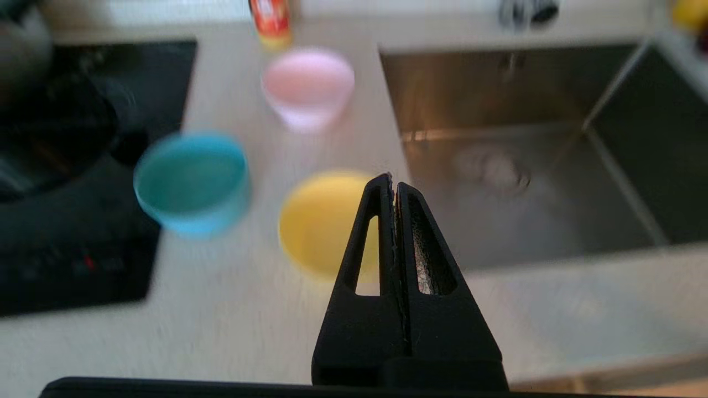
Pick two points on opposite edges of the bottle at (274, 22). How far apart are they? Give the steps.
Physical span ≈ 5.1 cm
Edge pixels: (255, 25), (288, 21)
Apparent span = √((288 − 255)² + (25 − 21)²) = 33 px
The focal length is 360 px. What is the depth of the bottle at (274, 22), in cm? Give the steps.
Distance from the camera = focal length × physical span ÷ apparent span = 360 × 5.1 ÷ 33 = 55.6 cm
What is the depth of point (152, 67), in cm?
54.1
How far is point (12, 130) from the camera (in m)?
0.46
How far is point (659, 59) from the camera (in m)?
0.63
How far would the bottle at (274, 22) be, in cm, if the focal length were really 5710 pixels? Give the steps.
Distance from the camera = focal length × physical span ÷ apparent span = 5710 × 5.1 ÷ 33 = 882.5 cm
